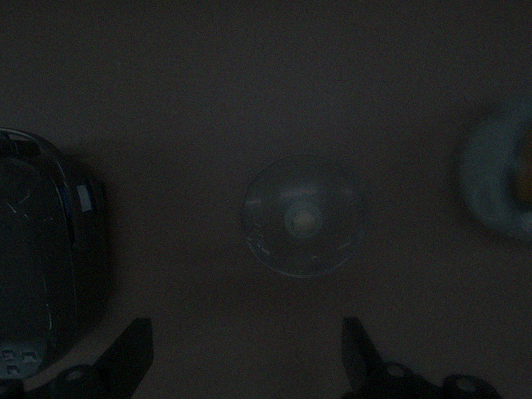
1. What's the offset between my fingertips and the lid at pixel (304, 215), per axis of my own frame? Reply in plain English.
About 74 mm to the right, 3 mm up and 420 mm forward.
